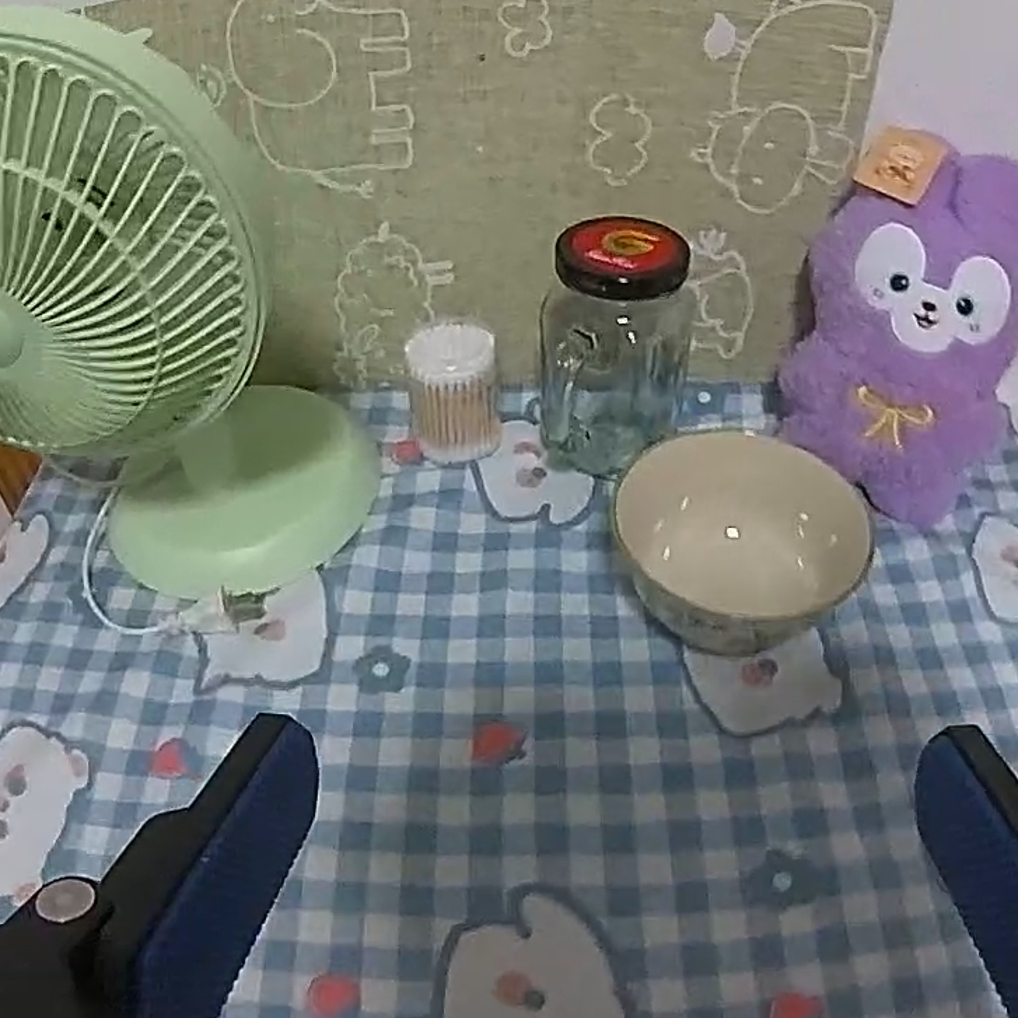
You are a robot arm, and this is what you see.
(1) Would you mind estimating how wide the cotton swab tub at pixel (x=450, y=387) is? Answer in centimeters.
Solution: 5.0
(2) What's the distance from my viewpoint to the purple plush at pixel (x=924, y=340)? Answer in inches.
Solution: 17.5
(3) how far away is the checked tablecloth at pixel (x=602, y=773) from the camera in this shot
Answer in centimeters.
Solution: 37.8
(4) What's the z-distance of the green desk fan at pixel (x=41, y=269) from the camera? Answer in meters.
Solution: 0.244
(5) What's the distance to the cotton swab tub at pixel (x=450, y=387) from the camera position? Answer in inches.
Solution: 18.8
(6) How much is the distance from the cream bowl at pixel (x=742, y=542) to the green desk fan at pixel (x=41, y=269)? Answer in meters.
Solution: 0.348
